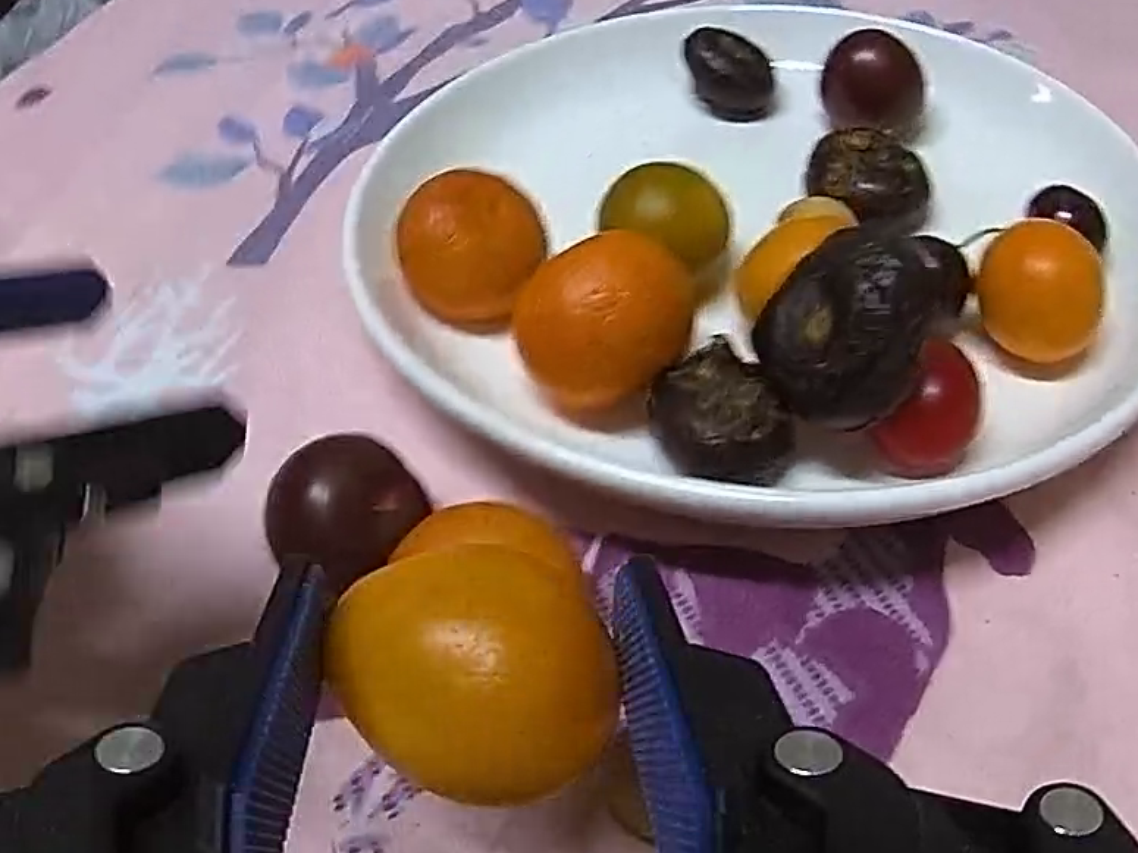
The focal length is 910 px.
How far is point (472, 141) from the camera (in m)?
0.322
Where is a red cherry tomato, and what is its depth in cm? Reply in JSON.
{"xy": [936, 422], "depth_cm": 18.0}
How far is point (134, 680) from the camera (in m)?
0.200
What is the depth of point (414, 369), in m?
0.208
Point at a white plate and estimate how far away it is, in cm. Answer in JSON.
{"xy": [569, 110], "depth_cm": 33.8}
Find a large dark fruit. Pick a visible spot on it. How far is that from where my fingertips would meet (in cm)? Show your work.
Where the fingertips would meet: pixel (480, 602), depth ≈ 12.9 cm
Large dark fruit: pixel (339, 502), depth ≈ 19.0 cm
Forward = object depth - fingertip depth = 19.0 - 12.9 = 6.1 cm
Right of the fingertips ≈ -3.0 cm
Down from the fingertips ≈ -0.5 cm
Total distance = sqrt(forward^2 + right^2 + down^2) = sqrt(6.1^2 + (-3.0)^2 + (-0.5)^2) = 6.8 cm
